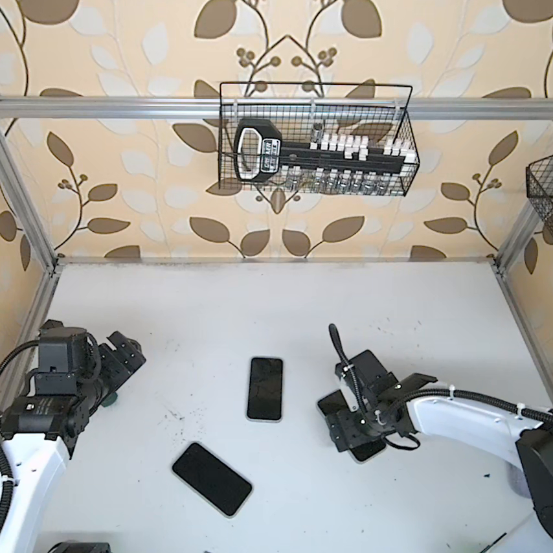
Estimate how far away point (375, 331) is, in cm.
109.0
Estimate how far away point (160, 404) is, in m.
0.98
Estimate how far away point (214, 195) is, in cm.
110.8
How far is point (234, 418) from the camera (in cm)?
95.1
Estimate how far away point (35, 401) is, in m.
0.55
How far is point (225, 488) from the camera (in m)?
0.86
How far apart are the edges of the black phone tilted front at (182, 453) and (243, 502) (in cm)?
14.2
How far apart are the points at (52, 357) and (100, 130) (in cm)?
59.0
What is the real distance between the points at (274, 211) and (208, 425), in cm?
52.9
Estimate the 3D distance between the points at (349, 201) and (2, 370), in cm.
81.0
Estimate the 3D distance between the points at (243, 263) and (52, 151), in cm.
51.7
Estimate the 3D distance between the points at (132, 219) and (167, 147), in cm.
22.5
